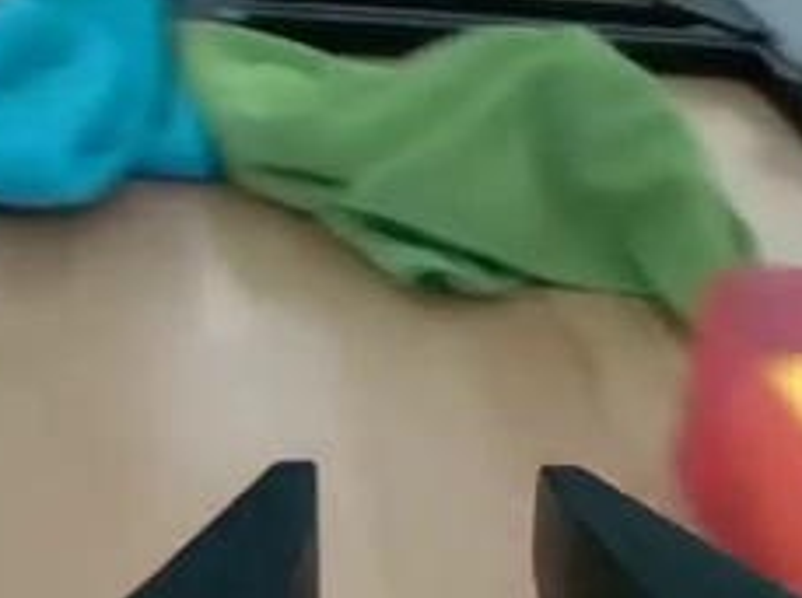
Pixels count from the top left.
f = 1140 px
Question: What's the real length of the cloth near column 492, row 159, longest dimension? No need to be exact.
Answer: Tip to tip, the cloth near column 492, row 159 measures about 21 cm.

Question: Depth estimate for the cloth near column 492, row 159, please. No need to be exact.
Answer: From where the picture was taken, the cloth near column 492, row 159 is about 44 cm away.

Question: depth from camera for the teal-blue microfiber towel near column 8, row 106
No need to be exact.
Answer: The teal-blue microfiber towel near column 8, row 106 lies at roughly 46 cm from the camera.

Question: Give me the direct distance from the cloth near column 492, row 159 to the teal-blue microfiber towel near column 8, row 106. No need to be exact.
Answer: A straight line from the cloth near column 492, row 159 to the teal-blue microfiber towel near column 8, row 106 would be 19 cm long.

